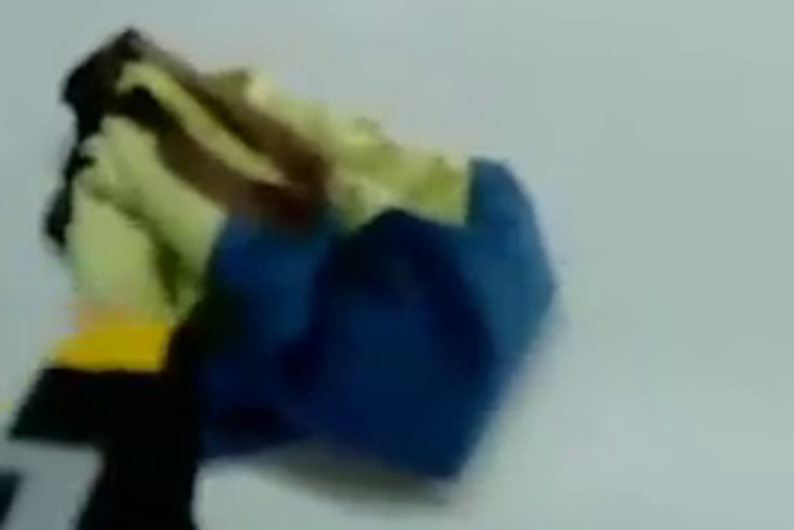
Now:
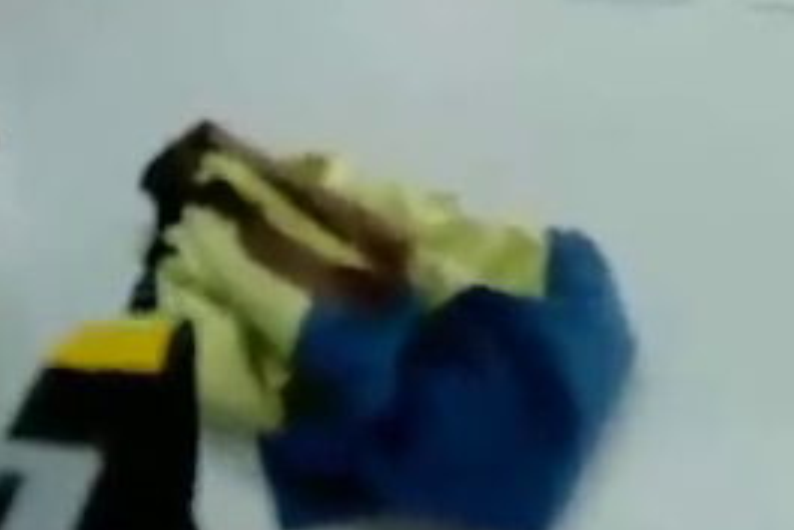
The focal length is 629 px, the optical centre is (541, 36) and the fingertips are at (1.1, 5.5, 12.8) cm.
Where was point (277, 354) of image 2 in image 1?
[189, 272]
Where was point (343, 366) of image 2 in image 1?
[256, 287]
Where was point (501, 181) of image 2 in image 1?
[430, 111]
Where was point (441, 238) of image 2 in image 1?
[363, 160]
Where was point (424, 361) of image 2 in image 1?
[339, 285]
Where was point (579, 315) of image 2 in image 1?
[498, 246]
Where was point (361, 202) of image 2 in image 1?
[283, 118]
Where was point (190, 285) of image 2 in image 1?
[106, 199]
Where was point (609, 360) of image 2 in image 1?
[528, 293]
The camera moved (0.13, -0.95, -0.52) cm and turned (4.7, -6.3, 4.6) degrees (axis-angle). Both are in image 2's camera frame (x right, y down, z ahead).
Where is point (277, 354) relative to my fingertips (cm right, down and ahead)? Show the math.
Match in image 1: (189, 272)
Lens distortion: too large to triangulate
Estimated depth ≈ 19.6 cm
Right of the camera ≈ -9.8 cm
Down from the camera ≈ 11.7 cm
From the fingertips = (right, down, depth) - fingertips = (-9.8, 11.7, 19.6) - (1.1, 5.5, 12.8) = (-10.9, 6.2, 6.8) cm
Between the fingers? no
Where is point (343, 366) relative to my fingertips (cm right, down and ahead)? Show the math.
Match in image 1: (256, 287)
Lens distortion: too large to triangulate
Estimated depth ≈ 18.0 cm
Right of the camera ≈ -6.6 cm
Down from the camera ≈ 10.9 cm
From the fingertips = (right, down, depth) - fingertips = (-6.6, 10.9, 18.0) - (1.1, 5.5, 12.8) = (-7.7, 5.4, 5.2) cm
Between the fingers? no
